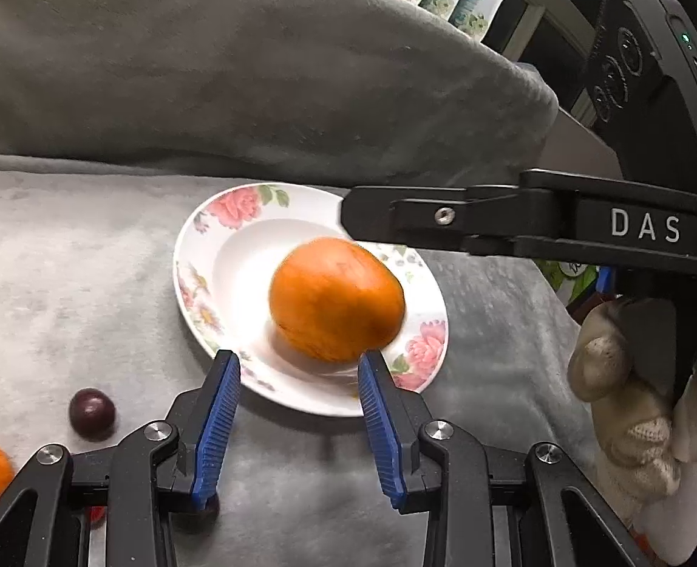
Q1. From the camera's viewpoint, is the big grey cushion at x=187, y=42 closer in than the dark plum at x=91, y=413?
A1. no

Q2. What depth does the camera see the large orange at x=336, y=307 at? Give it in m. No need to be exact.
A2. 0.17m

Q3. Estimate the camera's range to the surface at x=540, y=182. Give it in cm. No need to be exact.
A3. 7cm

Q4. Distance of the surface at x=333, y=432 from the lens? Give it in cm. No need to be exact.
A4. 19cm

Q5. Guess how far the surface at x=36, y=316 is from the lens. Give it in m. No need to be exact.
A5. 0.15m

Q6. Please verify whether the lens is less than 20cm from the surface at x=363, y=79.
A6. no

